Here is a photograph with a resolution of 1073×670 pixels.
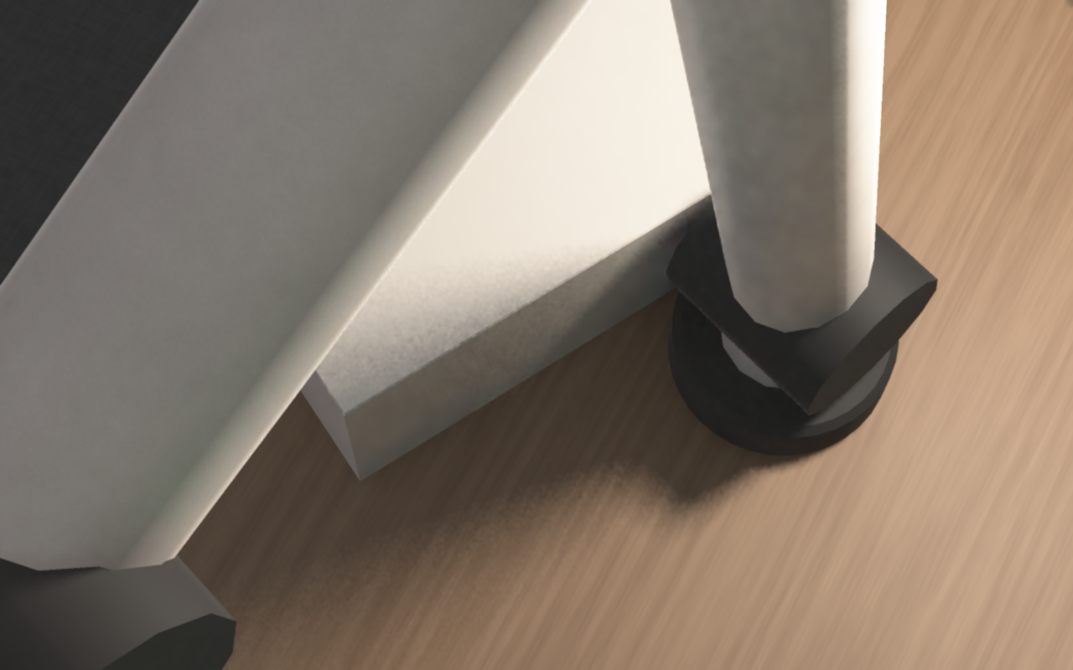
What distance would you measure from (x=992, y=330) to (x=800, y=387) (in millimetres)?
164

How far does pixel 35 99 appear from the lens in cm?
184.3

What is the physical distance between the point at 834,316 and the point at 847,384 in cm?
6.7

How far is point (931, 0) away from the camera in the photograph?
43.13 inches

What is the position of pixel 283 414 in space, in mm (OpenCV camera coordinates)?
(-124, 39, 1007)

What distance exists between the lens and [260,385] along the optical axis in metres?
0.420

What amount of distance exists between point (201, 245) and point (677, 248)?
533 mm

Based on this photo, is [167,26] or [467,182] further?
[167,26]

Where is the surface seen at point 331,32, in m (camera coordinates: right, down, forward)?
(-0.039, -0.058, 0.390)

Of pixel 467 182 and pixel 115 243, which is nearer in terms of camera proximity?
pixel 115 243

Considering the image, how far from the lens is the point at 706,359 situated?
0.981 m

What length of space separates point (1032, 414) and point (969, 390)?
0.033 m

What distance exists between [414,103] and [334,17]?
0.023 meters

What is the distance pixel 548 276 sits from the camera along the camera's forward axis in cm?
93.0

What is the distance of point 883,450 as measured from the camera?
1.001 meters

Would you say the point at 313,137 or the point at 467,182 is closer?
the point at 313,137

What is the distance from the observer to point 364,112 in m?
0.395

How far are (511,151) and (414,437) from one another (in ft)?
0.482

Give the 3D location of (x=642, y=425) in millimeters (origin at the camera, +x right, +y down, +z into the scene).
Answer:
(52, 45, 1006)

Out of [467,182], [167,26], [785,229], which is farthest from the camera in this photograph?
[167,26]

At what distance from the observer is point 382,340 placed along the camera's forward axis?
918mm

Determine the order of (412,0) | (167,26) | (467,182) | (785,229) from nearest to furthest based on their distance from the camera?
(412,0), (785,229), (467,182), (167,26)

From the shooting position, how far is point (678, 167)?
3.118ft
